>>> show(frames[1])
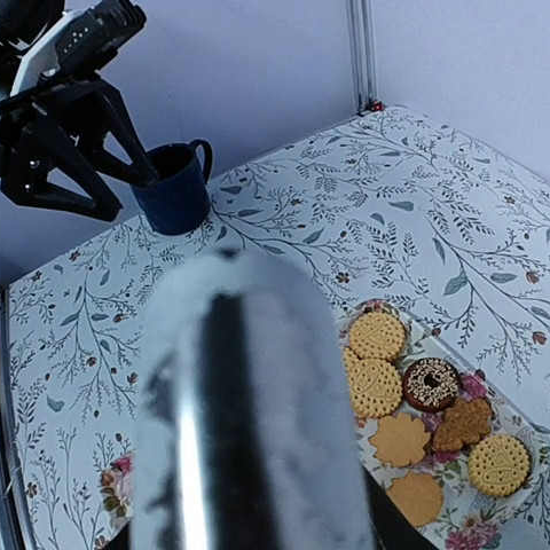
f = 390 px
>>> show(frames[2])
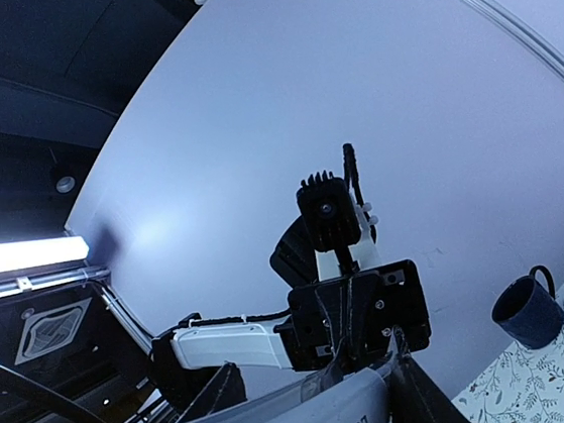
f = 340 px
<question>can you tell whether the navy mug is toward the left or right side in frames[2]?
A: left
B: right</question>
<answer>B: right</answer>
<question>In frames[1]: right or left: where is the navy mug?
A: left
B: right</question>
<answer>A: left</answer>
